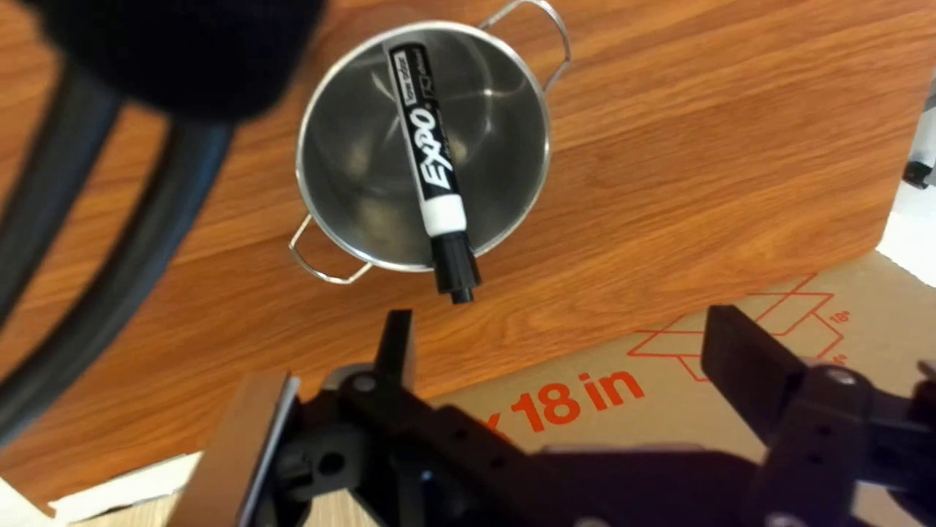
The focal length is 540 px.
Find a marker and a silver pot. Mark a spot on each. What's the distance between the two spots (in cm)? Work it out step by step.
Marker: at (407, 57), depth ≈ 20.3 cm
Silver pot: at (352, 165), depth ≈ 25.3 cm
Gap in the image plane ≈ 4.5 cm
Depth gap = 25.3 - 20.3 = 5.0 cm
Straight-line distance = sqrt(gap in the image plane^2 + depth gap^2) = sqrt(4.5^2 + 5.0^2) = 6.7 cm
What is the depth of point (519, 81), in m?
0.20
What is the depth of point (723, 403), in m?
0.34
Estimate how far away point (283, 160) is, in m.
0.26
